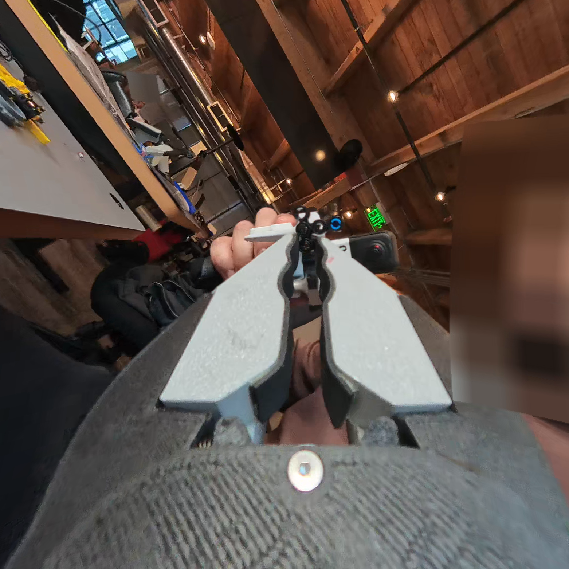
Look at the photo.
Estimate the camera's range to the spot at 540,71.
1.96 metres
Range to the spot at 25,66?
0.58 metres
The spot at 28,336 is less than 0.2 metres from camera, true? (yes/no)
no
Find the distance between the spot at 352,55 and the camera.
3.01 metres
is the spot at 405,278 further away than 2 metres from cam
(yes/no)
yes
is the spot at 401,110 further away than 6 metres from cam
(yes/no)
no
